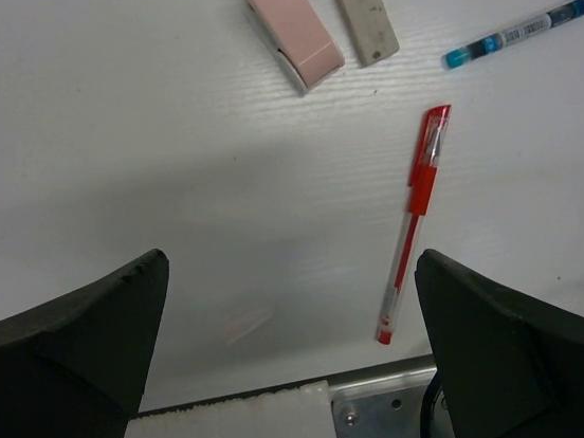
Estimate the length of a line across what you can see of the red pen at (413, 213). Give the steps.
Actual size ≈ 14.6 cm
Endpoints: (384, 344), (438, 107)
Size in the image = sqrt((438 - 384)^2 + (344 - 107)^2) = 243 px
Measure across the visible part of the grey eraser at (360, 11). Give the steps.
Actual size ≈ 2.2 cm
Endpoints: (345, 18), (382, 3)
Size in the image = sqrt((382 - 345)^2 + (18 - 3)^2) = 40 px
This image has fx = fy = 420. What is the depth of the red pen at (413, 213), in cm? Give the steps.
Depth = focal length * actual size / size in the image = 420 * 14.6 / 243 = 25.2 cm
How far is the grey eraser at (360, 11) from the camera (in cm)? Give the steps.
Depth = focal length * actual size / size in the image = 420 * 2.2 / 40 = 23.1 cm
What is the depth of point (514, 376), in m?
0.08
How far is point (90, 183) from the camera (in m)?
0.24
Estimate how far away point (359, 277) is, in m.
0.26
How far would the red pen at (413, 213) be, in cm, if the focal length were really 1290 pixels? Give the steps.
Depth = focal length * actual size / size in the image = 1290 * 14.6 / 243 = 77.5 cm
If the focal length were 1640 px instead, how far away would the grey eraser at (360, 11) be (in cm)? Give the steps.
Depth = focal length * actual size / size in the image = 1640 * 2.2 / 40 = 90.2 cm
